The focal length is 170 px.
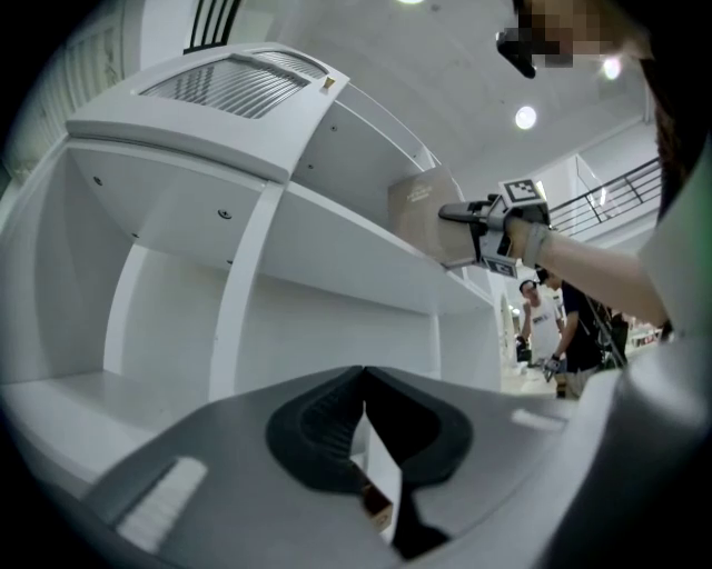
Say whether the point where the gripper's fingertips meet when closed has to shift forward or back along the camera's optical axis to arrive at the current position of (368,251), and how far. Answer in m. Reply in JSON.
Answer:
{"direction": "forward", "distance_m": 0.135}

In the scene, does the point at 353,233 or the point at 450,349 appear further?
the point at 450,349

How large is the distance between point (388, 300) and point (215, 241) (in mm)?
441

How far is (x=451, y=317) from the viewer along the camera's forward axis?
65.3 cm

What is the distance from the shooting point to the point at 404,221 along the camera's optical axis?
1.244ft

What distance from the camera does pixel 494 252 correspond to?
0.723 ft

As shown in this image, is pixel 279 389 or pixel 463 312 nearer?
pixel 279 389

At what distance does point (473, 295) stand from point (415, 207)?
288 mm

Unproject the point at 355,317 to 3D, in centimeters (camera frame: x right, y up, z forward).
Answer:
(-1.2, -9.6, 47.7)

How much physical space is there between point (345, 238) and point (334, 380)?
172mm

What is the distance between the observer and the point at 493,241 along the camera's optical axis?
0.735 ft

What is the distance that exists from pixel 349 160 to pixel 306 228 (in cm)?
33.9

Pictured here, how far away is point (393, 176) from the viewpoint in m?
0.438

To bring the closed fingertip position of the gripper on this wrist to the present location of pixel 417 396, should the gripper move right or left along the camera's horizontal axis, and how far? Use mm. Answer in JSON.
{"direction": "right", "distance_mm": 18}

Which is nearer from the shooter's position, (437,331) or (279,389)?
(279,389)

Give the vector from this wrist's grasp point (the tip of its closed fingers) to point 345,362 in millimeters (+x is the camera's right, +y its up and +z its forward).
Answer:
(-46, -160, 316)

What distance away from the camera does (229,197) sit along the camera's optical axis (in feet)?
0.392

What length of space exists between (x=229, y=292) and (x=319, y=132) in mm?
434

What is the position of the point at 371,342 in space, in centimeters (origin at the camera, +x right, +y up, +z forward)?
(3.4, -17.8, 48.9)

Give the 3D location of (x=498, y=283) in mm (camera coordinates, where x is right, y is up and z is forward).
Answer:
(1456, 0, 1464)

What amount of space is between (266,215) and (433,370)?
75.6cm

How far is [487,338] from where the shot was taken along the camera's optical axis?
1.688 ft

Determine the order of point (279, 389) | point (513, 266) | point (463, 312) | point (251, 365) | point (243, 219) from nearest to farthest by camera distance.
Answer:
point (279, 389) → point (243, 219) → point (513, 266) → point (251, 365) → point (463, 312)

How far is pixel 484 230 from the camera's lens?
24.7 cm

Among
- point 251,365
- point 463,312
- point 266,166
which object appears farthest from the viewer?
point 463,312

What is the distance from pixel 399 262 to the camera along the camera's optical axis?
272 millimetres

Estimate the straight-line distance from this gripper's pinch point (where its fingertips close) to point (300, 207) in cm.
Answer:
15.8
